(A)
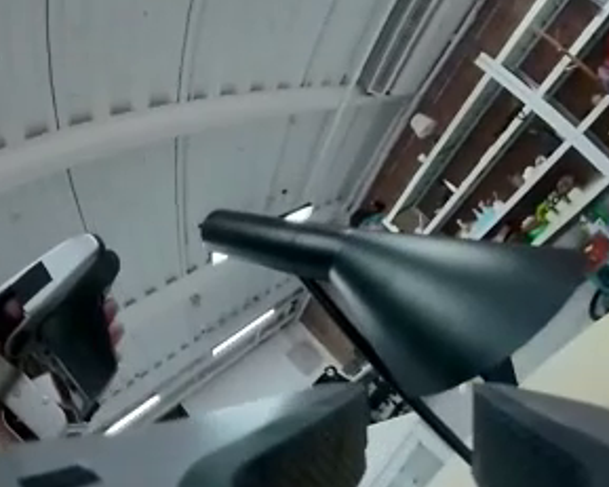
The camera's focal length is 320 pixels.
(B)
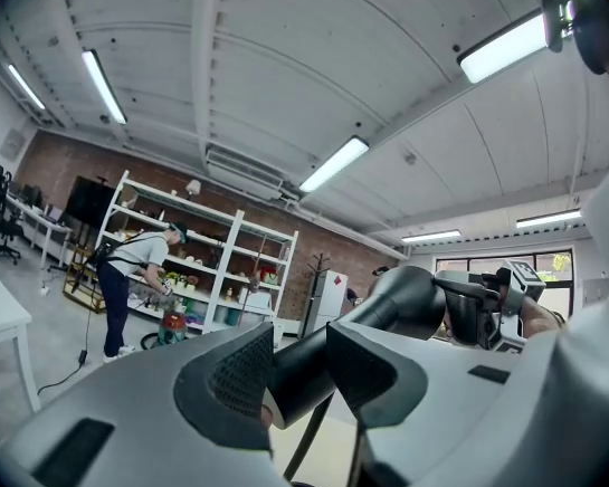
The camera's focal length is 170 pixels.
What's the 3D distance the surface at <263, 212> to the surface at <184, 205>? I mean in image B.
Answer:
Around 1.46 meters
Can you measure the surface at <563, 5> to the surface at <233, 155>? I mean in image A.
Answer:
Around 3.12 meters
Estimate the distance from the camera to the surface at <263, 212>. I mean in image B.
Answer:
Around 3.26 meters
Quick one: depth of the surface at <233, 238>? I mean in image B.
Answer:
Around 2.34 meters
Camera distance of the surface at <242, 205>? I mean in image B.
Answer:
Around 3.08 meters
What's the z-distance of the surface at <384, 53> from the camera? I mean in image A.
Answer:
Around 2.40 meters
